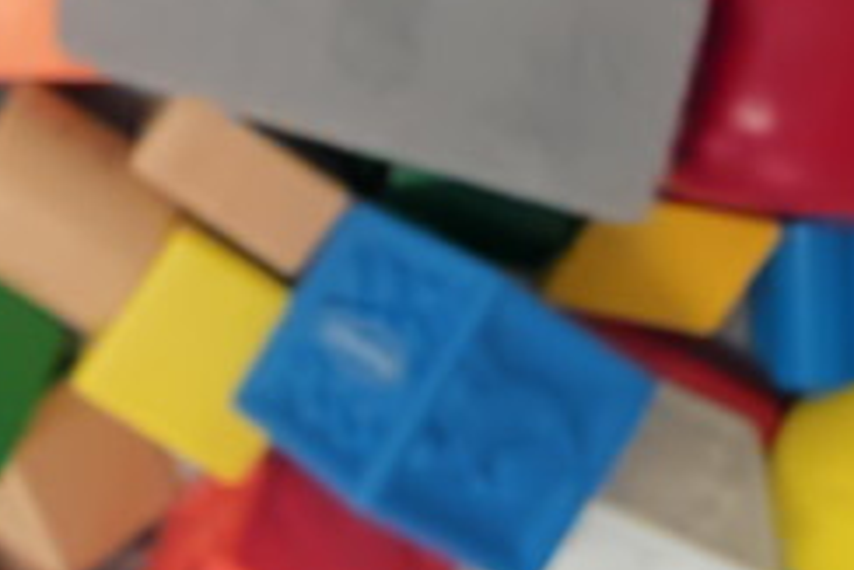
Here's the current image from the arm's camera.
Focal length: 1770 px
- How far does the dark grey foam block at x=509, y=54 sit from the blue letter cube at x=446, y=400? A rough figure will do.
- 0.07 meters
- Determine the physical width of the blue letter cube at x=446, y=400. A rough figure will do.
- 0.05 meters
- From end to end, how long is the blue letter cube at x=446, y=400? A rough figure will do.
- 0.07 meters
